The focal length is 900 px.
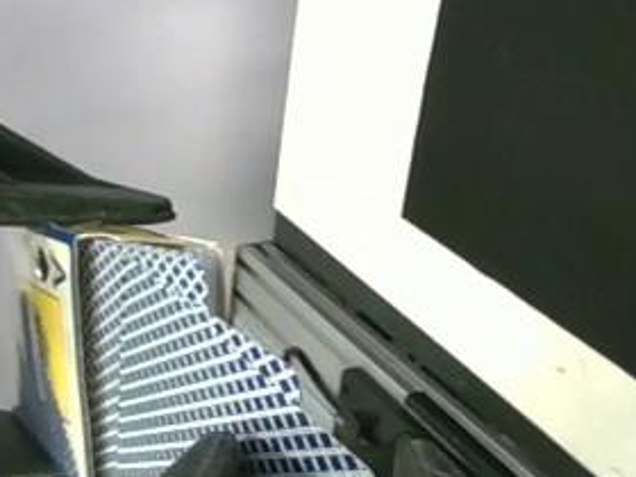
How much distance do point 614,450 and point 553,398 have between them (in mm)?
44

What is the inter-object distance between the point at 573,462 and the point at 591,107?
0.565ft

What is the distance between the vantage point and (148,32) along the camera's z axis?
0.654m

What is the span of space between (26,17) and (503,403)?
0.399 m

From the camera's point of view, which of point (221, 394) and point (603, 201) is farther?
point (603, 201)

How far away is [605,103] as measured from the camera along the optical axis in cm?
40.8

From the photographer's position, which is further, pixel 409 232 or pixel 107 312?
pixel 409 232

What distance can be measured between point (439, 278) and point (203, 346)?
37.9 centimetres

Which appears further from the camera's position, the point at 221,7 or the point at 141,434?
the point at 221,7

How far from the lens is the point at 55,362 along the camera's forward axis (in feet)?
0.727

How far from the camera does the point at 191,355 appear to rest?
6.36 inches

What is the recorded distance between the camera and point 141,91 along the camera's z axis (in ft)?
2.194

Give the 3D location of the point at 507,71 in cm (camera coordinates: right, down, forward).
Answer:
(9.6, -8.4, 46.4)

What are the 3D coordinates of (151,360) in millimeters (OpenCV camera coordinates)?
(-33, 24, 175)

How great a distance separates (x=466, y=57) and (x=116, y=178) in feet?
0.996

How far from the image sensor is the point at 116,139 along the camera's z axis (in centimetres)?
67.3

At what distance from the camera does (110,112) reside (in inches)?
26.11

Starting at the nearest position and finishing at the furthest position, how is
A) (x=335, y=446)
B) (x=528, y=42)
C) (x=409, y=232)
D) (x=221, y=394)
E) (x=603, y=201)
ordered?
(x=335, y=446)
(x=221, y=394)
(x=603, y=201)
(x=528, y=42)
(x=409, y=232)

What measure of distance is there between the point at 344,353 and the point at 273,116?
20.9 centimetres

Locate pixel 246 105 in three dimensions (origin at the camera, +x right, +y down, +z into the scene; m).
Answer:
(-0.055, -0.101, 0.710)

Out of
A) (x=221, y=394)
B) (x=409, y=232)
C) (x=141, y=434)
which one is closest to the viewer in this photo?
(x=221, y=394)

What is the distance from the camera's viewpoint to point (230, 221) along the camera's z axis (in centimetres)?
74.4

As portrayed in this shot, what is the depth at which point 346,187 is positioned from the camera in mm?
612
